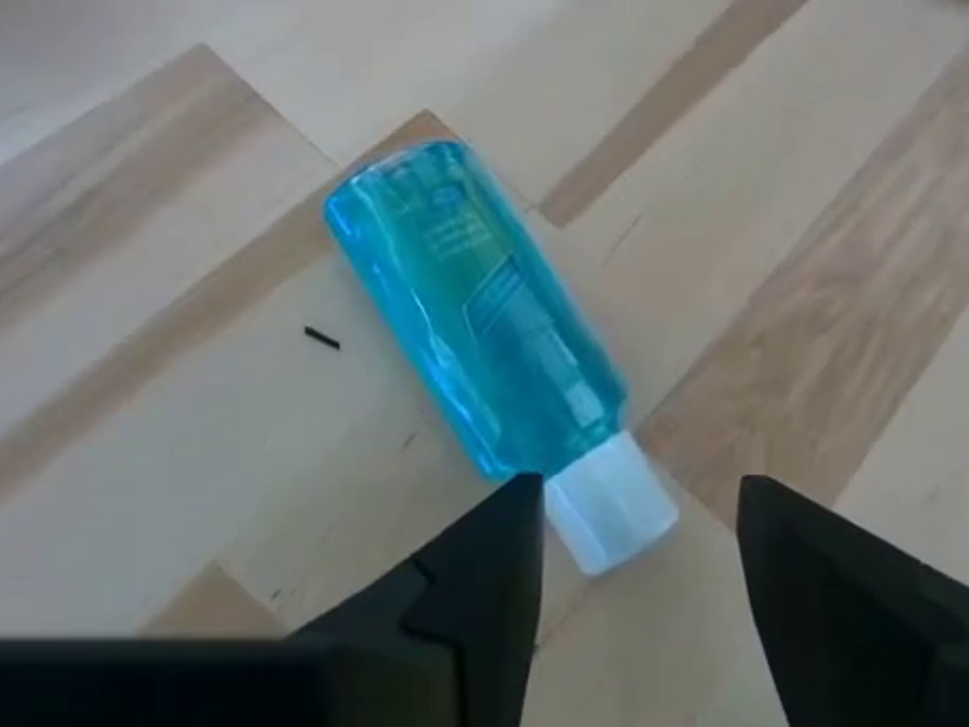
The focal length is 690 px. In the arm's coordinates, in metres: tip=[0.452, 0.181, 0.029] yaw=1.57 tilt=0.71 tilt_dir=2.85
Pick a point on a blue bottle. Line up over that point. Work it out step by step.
Blue bottle: at (476, 308)
Going straight down, the gripper lands at: (600, 518)
Gap right in the picture ~ -0.027 m
Gap up in the picture ~ 0.037 m
Picture right, in the arm's axes = (cos(yaw), sin(yaw)) = (cos(1.57), sin(1.57)) = (0.001, 1.000)
Picture up, in the arm's axes = (-sin(yaw), cos(yaw)) = (-1.000, 0.001)
Move = gap right * picture right + gap up * picture up = -0.027 * (0.001, 1.000) + 0.037 * (-1.000, 0.001) = (-0.037, -0.027) m
Goal = tip + move = (0.452, 0.181) + (-0.037, -0.027) = (0.415, 0.154) m
Length of the move = sqrt((-0.037)**2 + (-0.027)**2) = 0.046 m
Already lined up (within 0.02 m)? 0.046 >= 0.02, so no
